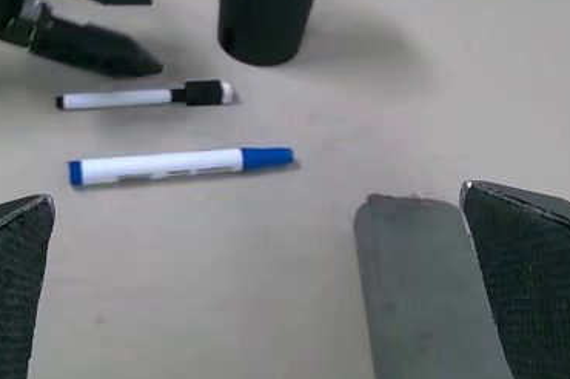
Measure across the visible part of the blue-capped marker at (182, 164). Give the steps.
Physical size ≈ 12.6 cm
Opposite edges: (69, 173), (293, 156)
Apparent size = √((293 - 69)² + (173 - 156)²) = 225 px
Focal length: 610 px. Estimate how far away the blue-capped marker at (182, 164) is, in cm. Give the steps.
Distance = focal length · physical size / apparent size = 610 · 12.6 / 225 = 34.2 cm
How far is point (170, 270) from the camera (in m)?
0.297
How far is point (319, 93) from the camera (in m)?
0.407
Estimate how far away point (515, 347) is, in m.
0.085
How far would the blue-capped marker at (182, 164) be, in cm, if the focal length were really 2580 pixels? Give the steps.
Distance = focal length · physical size / apparent size = 2580 · 12.6 / 225 = 144.5 cm
